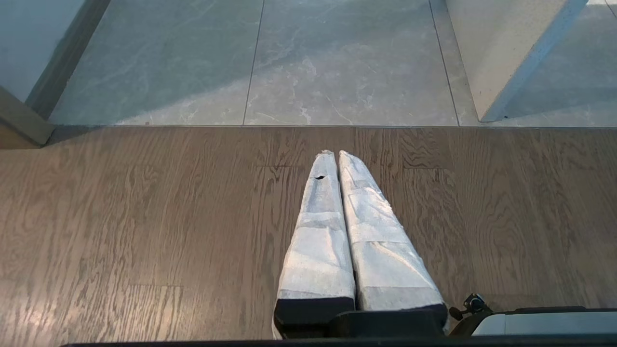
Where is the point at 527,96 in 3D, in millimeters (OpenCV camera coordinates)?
(655, -249, 926)

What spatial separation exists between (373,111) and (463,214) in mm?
376

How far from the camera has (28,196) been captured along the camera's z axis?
81.4cm

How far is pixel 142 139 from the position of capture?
0.89 m

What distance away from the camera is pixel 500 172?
2.664 feet

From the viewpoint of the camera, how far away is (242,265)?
72.0cm

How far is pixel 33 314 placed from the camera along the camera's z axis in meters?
0.68

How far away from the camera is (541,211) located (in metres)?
0.76

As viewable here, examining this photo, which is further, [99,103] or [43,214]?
[99,103]

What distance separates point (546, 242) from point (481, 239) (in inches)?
5.88

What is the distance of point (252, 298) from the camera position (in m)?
0.69

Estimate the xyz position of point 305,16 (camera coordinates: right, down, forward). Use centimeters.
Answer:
(-0.9, -59.6, 113.9)

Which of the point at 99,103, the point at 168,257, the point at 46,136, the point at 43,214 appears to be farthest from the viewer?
the point at 99,103

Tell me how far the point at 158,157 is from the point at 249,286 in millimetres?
445

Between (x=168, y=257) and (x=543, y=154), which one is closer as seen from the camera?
(x=168, y=257)

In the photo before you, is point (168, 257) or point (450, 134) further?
point (450, 134)

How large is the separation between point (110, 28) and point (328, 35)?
794 millimetres

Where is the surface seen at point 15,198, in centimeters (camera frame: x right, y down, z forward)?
(-76.1, 5.0, 81.2)

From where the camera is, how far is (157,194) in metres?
0.81

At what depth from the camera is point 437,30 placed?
1.08 meters

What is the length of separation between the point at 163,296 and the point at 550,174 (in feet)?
3.26

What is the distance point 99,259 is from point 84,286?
6.1 cm

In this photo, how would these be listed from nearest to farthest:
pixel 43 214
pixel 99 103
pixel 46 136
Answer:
1. pixel 43 214
2. pixel 46 136
3. pixel 99 103
